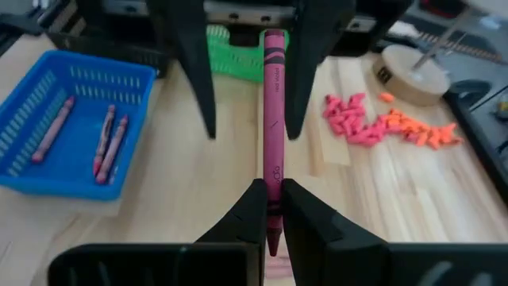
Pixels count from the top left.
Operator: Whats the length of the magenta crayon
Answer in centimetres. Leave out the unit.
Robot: 8.7
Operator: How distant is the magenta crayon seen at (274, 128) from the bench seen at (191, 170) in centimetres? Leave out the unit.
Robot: 21.5
